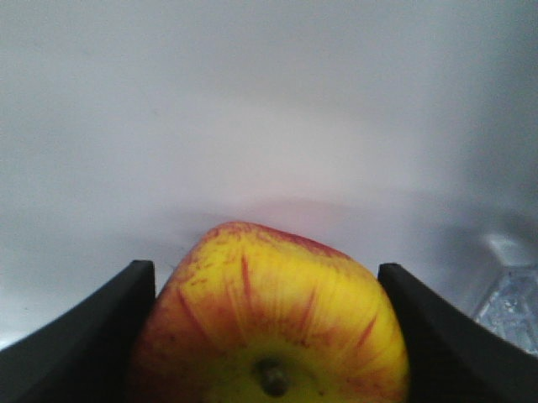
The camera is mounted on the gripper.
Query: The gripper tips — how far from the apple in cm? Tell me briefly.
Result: Close to 3.2 centimetres.
